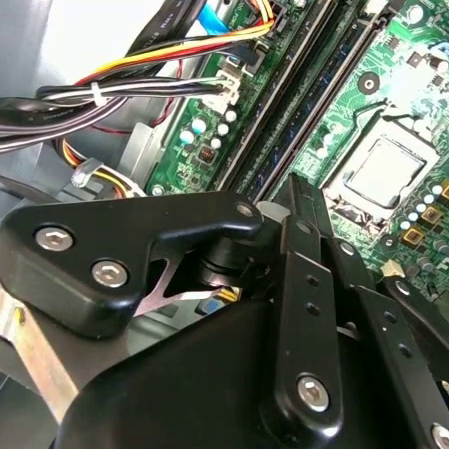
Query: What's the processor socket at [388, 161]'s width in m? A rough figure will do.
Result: roughly 0.05 m
